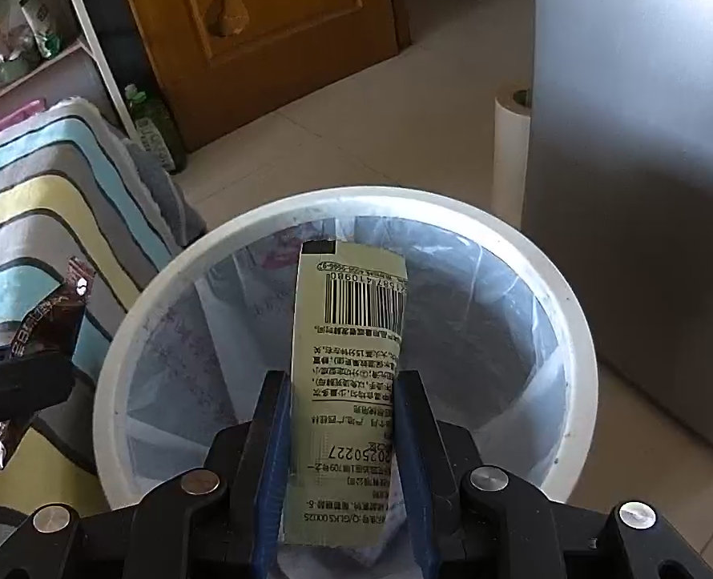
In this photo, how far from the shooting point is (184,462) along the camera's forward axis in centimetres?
26.4

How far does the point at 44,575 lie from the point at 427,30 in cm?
191.4

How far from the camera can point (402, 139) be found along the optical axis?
1176 millimetres

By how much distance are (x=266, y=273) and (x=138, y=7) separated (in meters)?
1.028

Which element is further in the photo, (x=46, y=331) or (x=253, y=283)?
(x=253, y=283)

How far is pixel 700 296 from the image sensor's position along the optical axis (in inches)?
18.15

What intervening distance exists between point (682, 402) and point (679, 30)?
1.592 feet

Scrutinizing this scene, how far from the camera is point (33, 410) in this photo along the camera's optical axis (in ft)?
0.433

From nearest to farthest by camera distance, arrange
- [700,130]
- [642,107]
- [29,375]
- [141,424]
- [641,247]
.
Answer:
[29,375] < [141,424] < [700,130] < [642,107] < [641,247]

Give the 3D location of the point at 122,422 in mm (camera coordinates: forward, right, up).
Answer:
(221, -116, -68)

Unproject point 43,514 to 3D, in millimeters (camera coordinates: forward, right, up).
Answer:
(65, -52, -39)

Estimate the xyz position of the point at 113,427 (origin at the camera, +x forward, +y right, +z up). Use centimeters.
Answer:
(21.3, -11.7, -6.8)

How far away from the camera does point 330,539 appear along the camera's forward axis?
0.360ft

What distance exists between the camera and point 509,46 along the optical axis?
150.5cm

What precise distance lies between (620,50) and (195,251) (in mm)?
424

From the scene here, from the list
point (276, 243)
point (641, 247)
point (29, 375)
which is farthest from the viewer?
point (641, 247)

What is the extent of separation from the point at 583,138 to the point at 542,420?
1.311 feet

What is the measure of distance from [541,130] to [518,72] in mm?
994

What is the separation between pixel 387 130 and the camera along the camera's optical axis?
1.207 m

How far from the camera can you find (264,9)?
1153 millimetres

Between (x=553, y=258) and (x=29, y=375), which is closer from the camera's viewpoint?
(x=29, y=375)

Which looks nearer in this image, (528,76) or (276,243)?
(276,243)

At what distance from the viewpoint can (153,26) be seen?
1.006 metres
